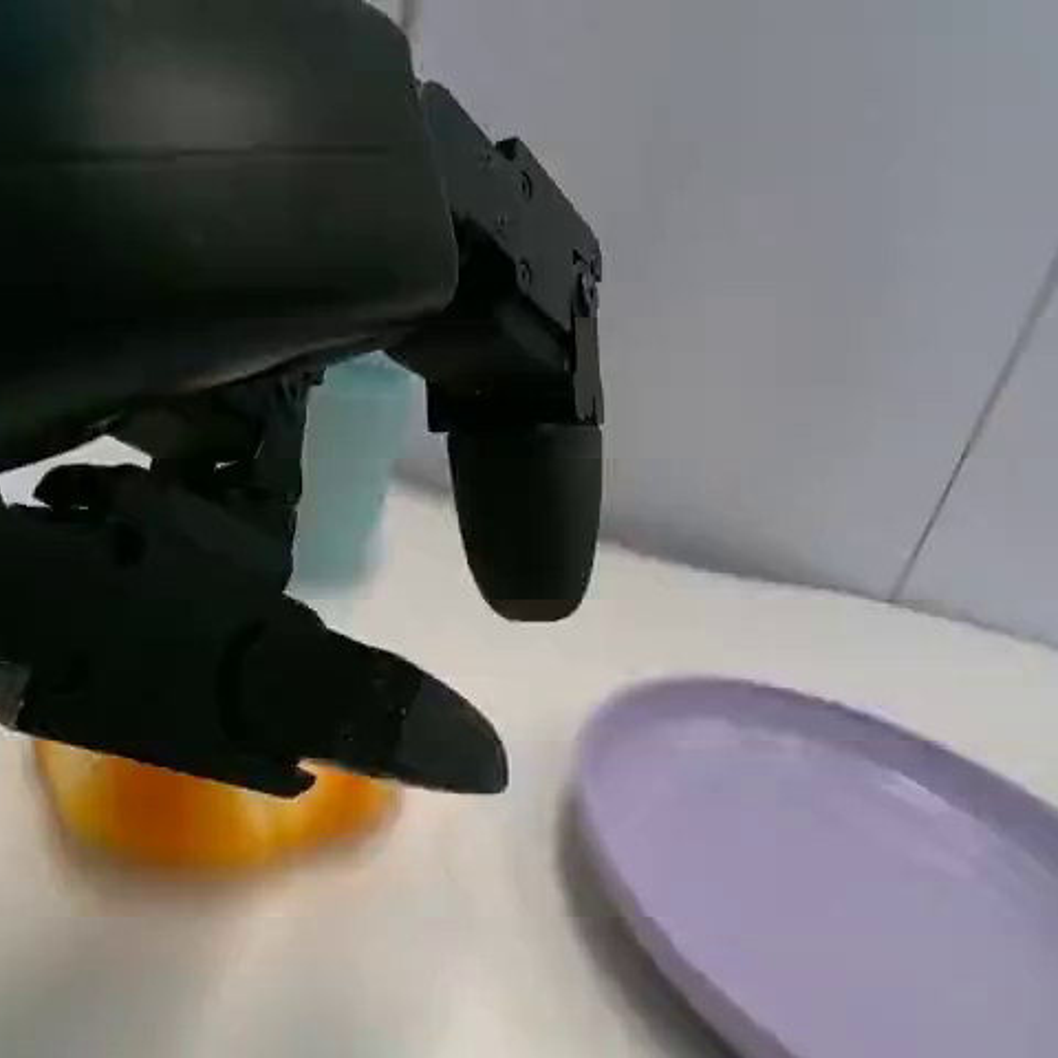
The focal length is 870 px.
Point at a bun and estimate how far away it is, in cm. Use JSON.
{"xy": [206, 814], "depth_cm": 21.3}
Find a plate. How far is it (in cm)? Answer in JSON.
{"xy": [856, 884], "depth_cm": 26.9}
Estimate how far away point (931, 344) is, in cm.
50.4
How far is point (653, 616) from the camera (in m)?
0.411
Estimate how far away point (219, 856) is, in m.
0.211
